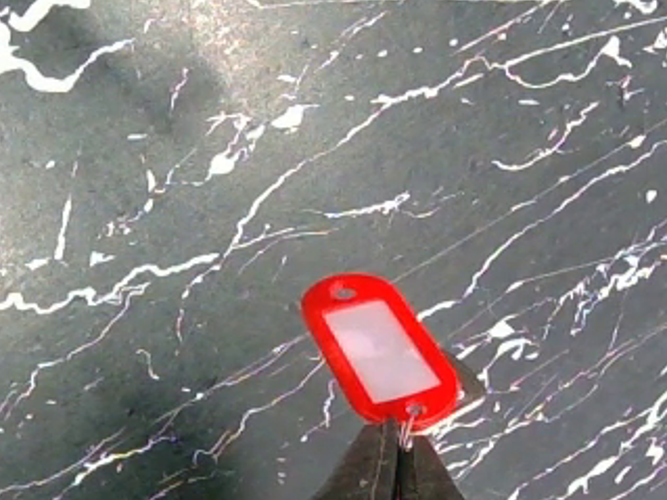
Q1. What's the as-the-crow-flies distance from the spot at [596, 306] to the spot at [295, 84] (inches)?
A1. 6.4 in.

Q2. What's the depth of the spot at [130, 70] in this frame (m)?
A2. 0.207 m.

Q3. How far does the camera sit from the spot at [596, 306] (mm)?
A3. 319 mm.

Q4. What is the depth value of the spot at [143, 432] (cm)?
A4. 26.5 cm.

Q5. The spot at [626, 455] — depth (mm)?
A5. 386 mm.

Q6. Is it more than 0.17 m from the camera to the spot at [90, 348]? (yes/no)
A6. Yes.

